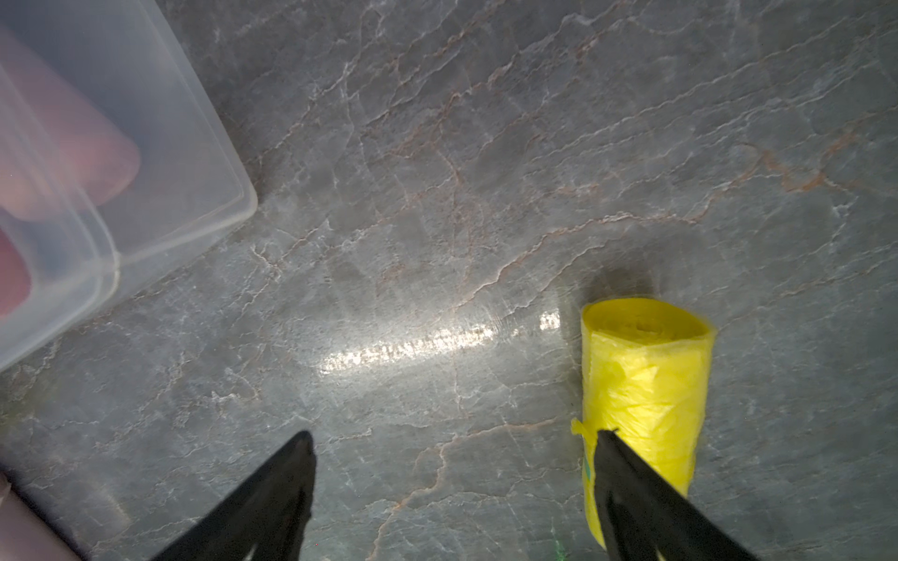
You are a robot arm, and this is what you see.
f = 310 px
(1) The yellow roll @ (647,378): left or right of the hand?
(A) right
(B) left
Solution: A
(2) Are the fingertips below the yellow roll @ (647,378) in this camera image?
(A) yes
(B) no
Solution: A
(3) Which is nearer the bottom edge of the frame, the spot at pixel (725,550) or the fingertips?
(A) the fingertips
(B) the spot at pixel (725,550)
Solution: B
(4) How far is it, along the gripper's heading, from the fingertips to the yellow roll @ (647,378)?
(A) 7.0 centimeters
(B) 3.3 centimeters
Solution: B
